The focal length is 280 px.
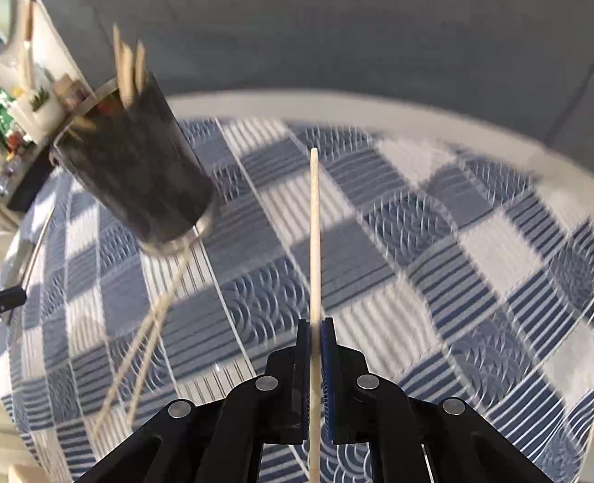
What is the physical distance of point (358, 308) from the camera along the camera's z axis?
0.221 meters

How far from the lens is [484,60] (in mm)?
221

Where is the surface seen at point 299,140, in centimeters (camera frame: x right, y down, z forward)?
(0.2, -12.6, 33.4)

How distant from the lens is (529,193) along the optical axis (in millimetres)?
246

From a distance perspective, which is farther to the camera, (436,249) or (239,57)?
(239,57)

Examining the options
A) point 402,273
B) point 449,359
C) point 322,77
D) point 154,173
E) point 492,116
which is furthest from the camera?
point 322,77

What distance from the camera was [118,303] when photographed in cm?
26.0

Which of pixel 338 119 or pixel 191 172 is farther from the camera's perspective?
pixel 338 119

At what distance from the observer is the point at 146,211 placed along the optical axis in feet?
0.746

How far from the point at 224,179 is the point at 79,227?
0.839ft

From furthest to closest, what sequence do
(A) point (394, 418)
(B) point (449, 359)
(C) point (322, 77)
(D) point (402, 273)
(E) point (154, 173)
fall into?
(C) point (322, 77) > (D) point (402, 273) > (E) point (154, 173) > (B) point (449, 359) > (A) point (394, 418)

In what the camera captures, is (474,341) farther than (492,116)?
No

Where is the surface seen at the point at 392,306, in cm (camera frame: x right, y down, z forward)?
(7.8, 5.2, 21.6)

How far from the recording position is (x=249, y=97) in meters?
0.411

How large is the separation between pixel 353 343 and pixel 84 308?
310 mm

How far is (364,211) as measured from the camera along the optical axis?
26.6 centimetres

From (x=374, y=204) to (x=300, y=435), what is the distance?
0.238 meters

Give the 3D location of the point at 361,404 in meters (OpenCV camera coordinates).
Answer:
(0.018, 0.047, 0.070)

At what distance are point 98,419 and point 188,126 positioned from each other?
1.385ft

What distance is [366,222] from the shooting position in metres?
0.260

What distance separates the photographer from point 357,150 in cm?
30.9

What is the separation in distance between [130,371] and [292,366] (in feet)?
0.746

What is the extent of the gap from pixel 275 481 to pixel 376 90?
1.461ft
